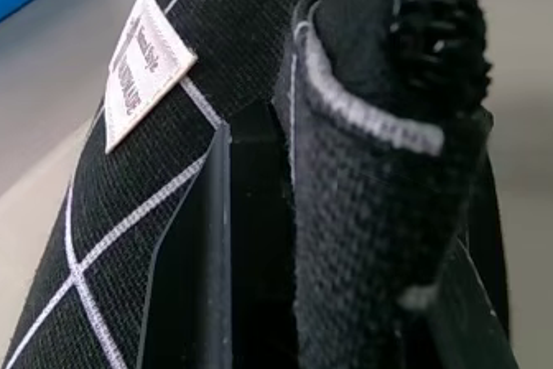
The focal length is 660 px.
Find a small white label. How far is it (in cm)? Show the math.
Pixel: (147, 65)
Opposite edges: (114, 147), (169, 23)
Size in pixels = sqrt((169 - 114)^2 + (147 - 23)^2) = 136 px
Physical size ≈ 2.8 cm
Depth = focal length * physical size / size in pixels = 660 * 2.8 / 136 = 13.6 cm
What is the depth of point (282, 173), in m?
0.071
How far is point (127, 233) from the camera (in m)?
0.116
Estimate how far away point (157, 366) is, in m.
0.065
